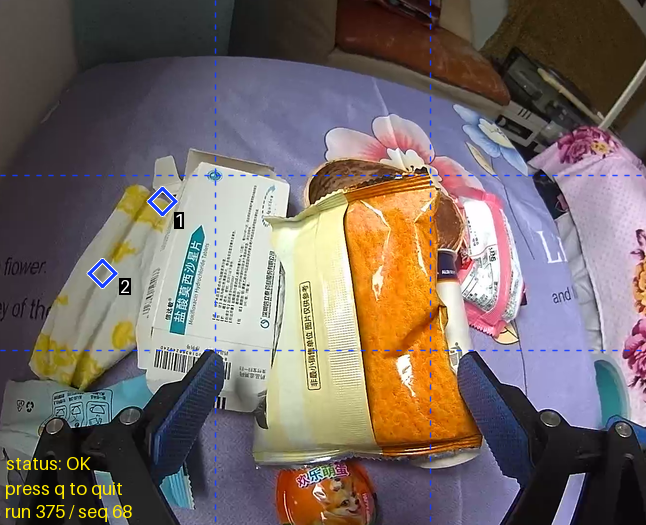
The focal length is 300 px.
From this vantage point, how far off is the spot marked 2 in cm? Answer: 13.6 cm
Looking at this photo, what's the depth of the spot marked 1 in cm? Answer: 17.1 cm
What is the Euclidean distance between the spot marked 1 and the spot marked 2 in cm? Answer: 6.1 cm
